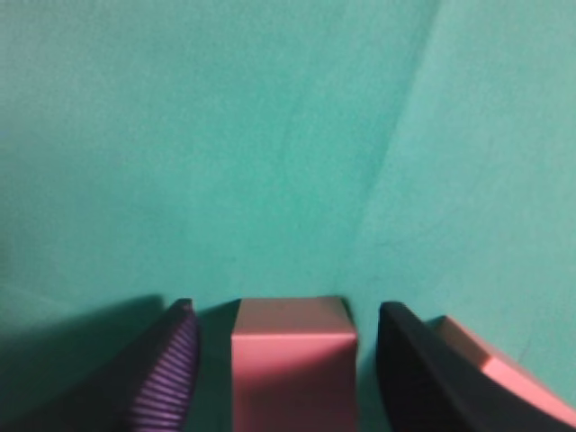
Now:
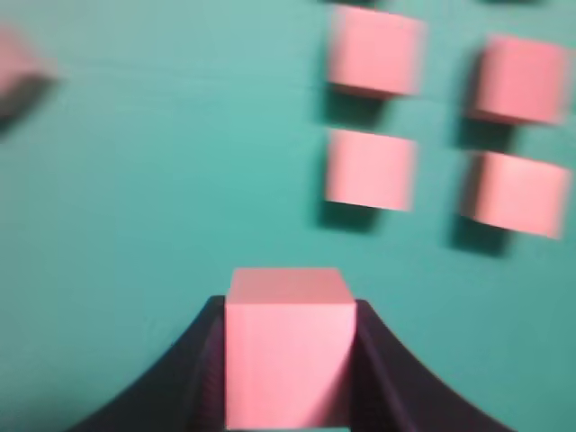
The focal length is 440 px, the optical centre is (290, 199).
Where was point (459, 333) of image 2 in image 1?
out of view
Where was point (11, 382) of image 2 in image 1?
out of view
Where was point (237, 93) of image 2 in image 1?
out of view
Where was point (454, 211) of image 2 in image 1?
out of view
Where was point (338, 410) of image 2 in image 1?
moved
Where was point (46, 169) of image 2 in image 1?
out of view
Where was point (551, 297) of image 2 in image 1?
out of view
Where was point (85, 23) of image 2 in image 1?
out of view
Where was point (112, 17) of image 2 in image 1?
out of view
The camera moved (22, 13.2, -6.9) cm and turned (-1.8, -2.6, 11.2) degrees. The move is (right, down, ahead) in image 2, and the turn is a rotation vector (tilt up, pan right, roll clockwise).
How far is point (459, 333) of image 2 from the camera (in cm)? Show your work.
Match in image 1: out of view, so can't triangulate
Estimated depth ~ 23.0 cm
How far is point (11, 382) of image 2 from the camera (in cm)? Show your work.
Match in image 1: out of view, so can't triangulate
Estimated depth ~ 23.0 cm
